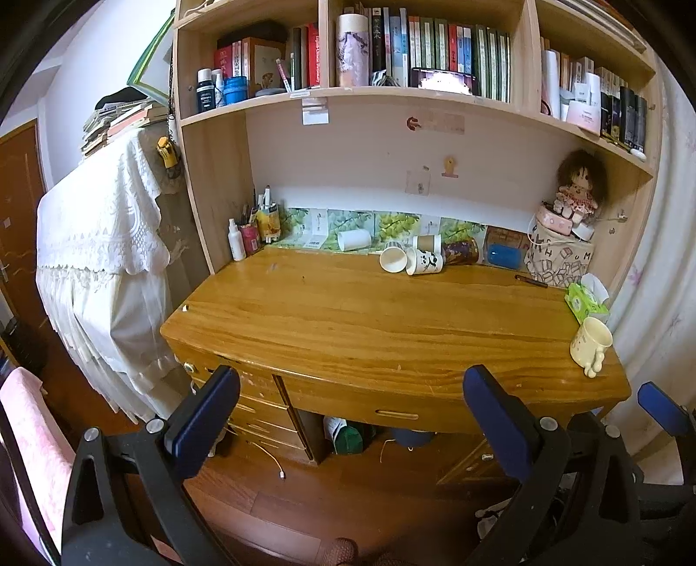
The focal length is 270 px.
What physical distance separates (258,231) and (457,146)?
0.679 meters

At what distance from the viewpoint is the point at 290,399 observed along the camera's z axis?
567 millimetres

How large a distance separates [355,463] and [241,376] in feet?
2.321

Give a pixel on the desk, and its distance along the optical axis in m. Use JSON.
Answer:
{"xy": [348, 322], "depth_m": 0.570}

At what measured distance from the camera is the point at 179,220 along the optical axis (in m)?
0.631

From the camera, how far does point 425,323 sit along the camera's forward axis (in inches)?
22.05

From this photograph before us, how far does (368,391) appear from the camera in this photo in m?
0.441

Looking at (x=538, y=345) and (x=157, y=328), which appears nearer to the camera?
(x=538, y=345)

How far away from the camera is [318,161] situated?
770 mm

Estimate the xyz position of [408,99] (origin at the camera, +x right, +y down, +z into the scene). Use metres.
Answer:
(0.167, -0.536, 0.597)

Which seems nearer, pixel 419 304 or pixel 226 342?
pixel 226 342

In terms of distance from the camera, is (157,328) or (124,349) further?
(157,328)

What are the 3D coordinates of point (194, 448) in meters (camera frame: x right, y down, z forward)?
(-0.051, 0.052, 0.066)

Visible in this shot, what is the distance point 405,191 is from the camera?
0.767m

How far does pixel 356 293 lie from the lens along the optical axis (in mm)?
650

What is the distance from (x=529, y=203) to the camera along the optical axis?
668 millimetres

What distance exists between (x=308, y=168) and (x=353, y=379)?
65.9 centimetres

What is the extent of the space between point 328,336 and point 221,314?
27.4 cm
